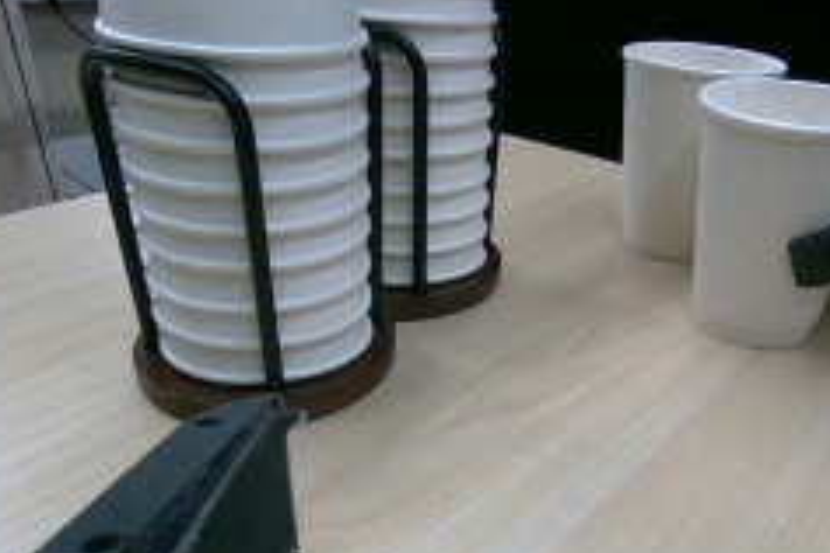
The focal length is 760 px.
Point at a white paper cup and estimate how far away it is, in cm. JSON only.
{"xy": [789, 204], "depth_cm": 32.3}
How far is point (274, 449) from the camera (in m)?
0.092
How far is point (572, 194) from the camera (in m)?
0.536
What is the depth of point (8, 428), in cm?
27.7
